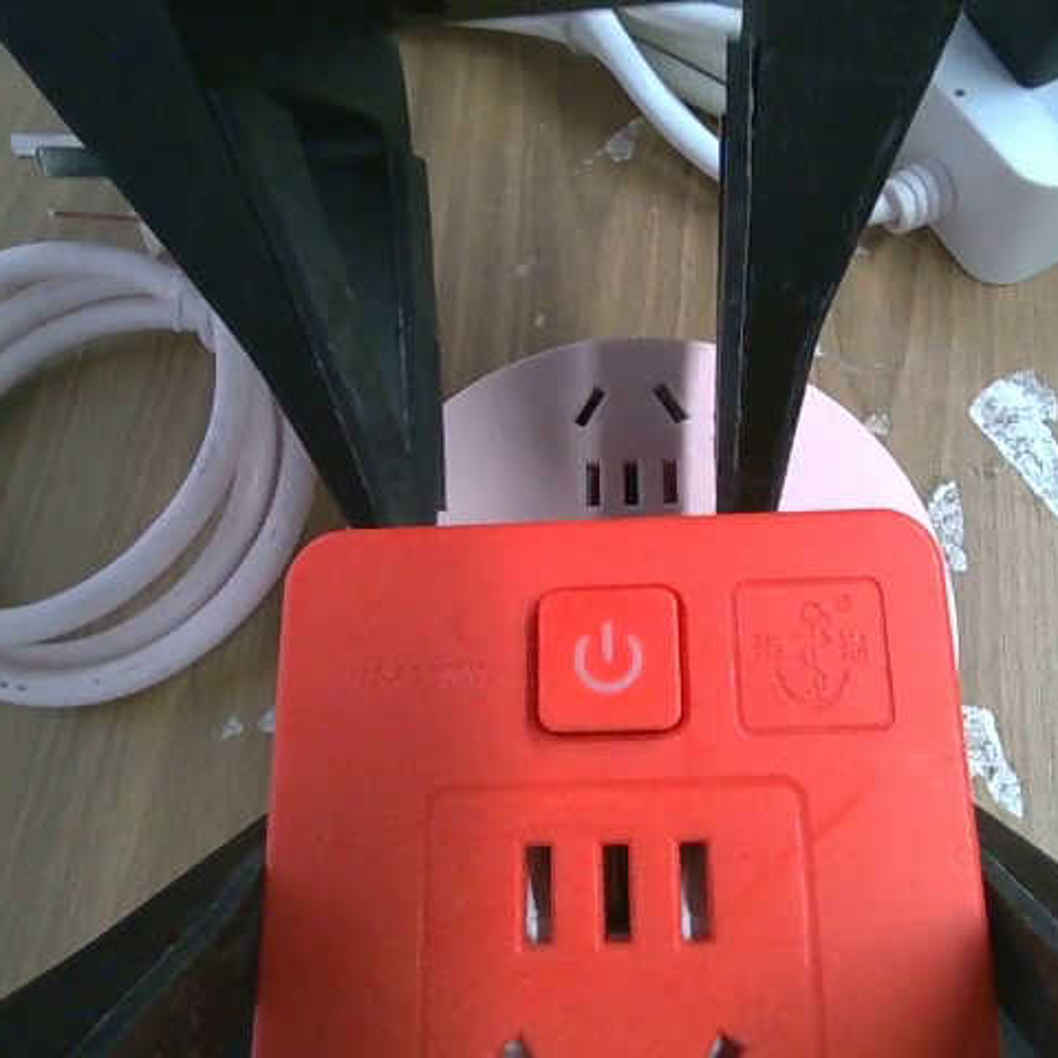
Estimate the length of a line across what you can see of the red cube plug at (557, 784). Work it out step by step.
Real size ~ 5.7 cm
Endpoints: (272, 784), (968, 784)
Size in the image = 968 - 272 = 696 px
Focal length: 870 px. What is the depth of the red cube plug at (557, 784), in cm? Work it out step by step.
Distance = focal length * real size / size in the image = 870 * 5.7 / 696 = 7.1 cm
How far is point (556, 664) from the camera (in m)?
0.072
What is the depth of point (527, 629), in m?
0.074
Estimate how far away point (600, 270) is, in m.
0.200
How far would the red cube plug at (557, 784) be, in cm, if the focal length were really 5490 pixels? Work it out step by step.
Distance = focal length * real size / size in the image = 5490 * 5.7 / 696 = 45.0 cm
